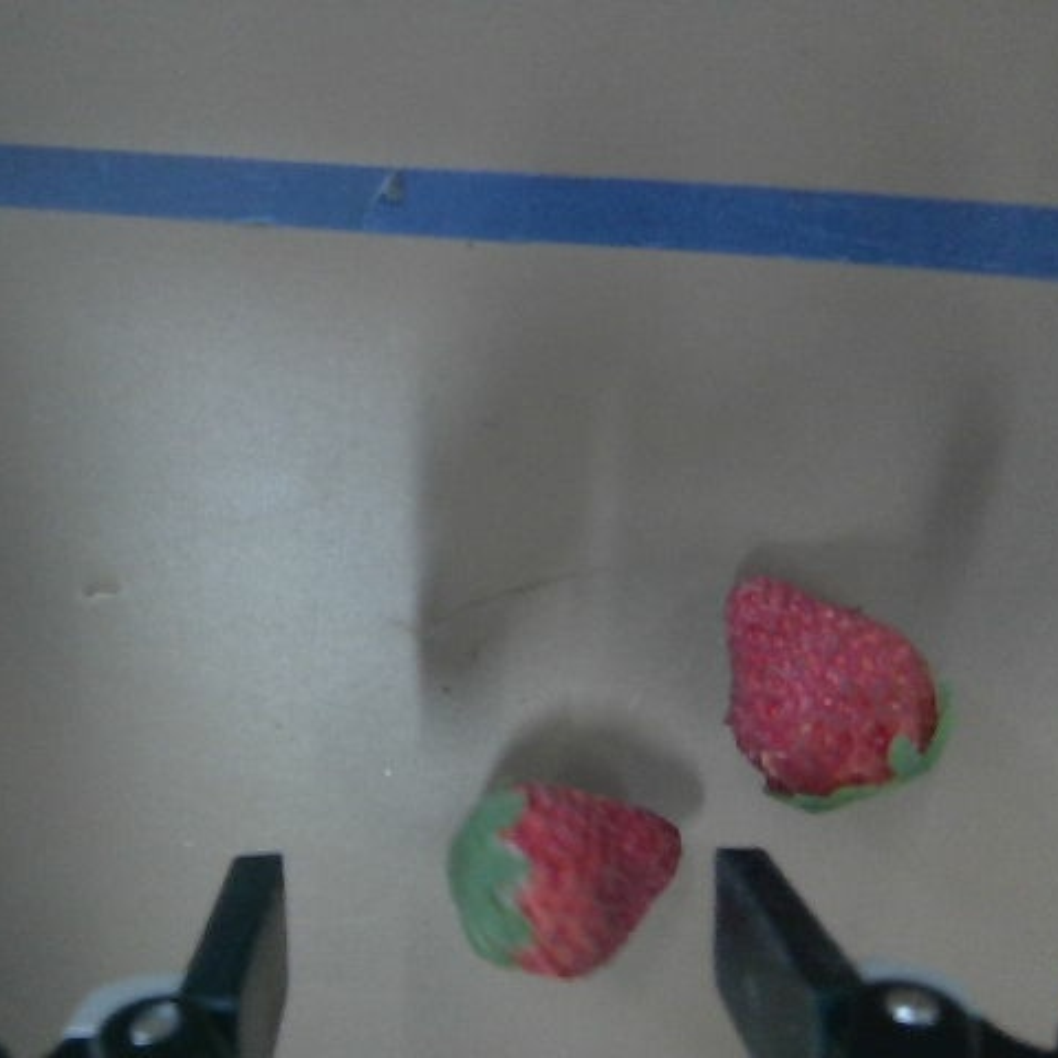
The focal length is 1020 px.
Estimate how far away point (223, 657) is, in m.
0.19
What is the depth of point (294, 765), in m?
0.19
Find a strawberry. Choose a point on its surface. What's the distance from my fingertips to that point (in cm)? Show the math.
Where the fingertips would meet: pixel (497, 901), depth ≈ 16.0 cm
Strawberry: pixel (556, 869), depth ≈ 16.7 cm
Forward = object depth - fingertip depth = 16.7 - 16.0 = 0.7 cm
Right of the fingertips ≈ 1.0 cm
Down from the fingertips ≈ -0.3 cm
Total distance = sqrt(forward^2 + right^2 + down^2) = sqrt(0.7^2 + 1.0^2 + (-0.3)^2) = 1.3 cm
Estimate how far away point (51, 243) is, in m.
0.17
